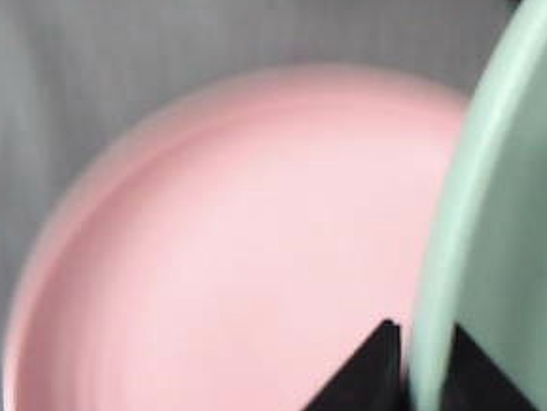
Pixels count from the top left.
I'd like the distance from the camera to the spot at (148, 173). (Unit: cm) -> Estimated at 29.1 cm.
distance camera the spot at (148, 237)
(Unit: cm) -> The depth is 28.3 cm.
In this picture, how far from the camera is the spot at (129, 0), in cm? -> The depth is 37.2 cm.
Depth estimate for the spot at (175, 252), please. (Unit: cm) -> I'd say 28.5 cm.
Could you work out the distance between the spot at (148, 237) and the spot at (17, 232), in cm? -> About 7.1 cm apart.
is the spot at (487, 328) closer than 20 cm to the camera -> yep
